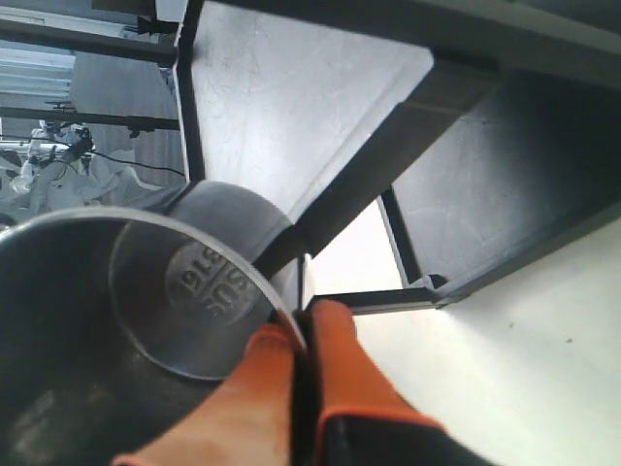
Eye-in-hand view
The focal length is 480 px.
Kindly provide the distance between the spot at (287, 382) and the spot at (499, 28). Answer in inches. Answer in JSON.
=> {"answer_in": 3.8}
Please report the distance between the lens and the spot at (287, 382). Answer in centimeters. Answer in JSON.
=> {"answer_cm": 8.0}
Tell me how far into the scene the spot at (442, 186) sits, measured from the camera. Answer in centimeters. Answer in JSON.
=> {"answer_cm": 35.0}
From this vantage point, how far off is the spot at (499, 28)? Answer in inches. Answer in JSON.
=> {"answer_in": 4.6}
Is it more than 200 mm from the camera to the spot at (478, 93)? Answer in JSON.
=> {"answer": false}
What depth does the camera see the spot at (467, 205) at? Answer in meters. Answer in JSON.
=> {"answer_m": 0.329}
